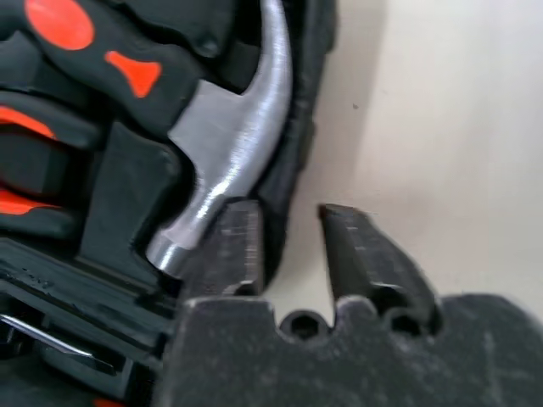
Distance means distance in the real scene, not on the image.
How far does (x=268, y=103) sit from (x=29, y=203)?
9.8 cm

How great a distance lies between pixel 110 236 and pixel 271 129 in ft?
0.225

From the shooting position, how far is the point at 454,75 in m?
0.128

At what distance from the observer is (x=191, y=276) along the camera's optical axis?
66 mm

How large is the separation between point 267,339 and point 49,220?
4.35 inches

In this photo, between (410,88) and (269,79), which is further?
(410,88)

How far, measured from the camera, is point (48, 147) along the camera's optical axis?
131mm

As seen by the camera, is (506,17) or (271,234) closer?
(271,234)

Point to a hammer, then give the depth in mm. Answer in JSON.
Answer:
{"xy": [237, 144], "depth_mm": 108}

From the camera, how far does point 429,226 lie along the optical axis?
5.04 inches

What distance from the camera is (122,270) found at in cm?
11.5

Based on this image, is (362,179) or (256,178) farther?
(362,179)

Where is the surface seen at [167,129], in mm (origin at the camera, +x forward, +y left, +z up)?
(115, 34, 25)

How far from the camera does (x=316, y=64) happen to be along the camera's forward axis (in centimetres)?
11.5

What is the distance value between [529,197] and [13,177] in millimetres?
199

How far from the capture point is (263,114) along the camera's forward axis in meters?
0.107

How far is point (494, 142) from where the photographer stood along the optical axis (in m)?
0.124

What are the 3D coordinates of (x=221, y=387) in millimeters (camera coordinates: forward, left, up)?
(42, 6, -23)
